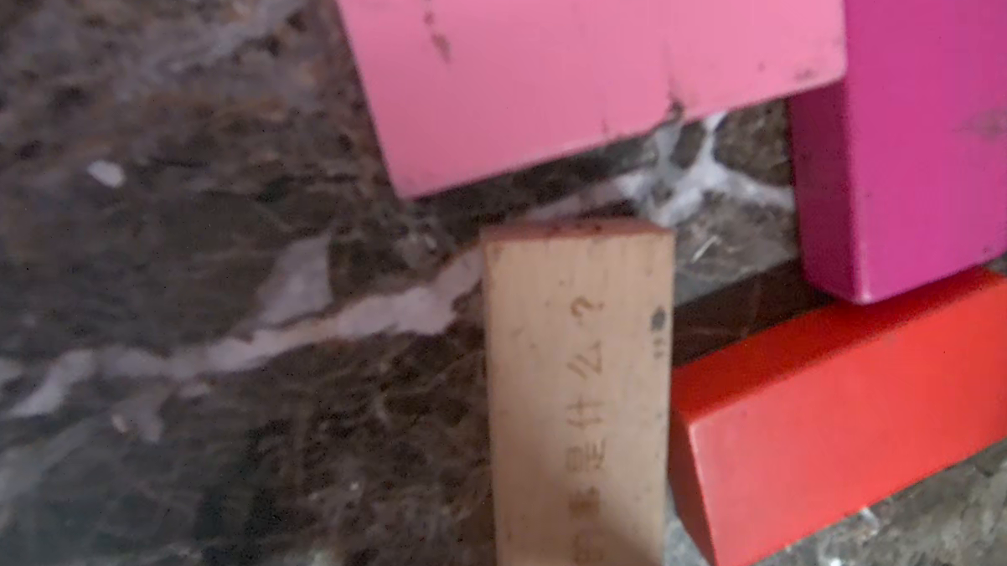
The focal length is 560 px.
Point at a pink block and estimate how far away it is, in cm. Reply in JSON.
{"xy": [573, 2], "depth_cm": 6.4}
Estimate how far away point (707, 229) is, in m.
0.092
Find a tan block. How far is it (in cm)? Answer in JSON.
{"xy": [581, 401], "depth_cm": 7.6}
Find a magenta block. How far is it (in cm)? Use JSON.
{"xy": [920, 46], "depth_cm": 7.7}
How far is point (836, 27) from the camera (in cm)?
7.3
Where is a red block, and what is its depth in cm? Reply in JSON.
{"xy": [841, 419], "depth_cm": 9.0}
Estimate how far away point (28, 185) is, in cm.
6.7
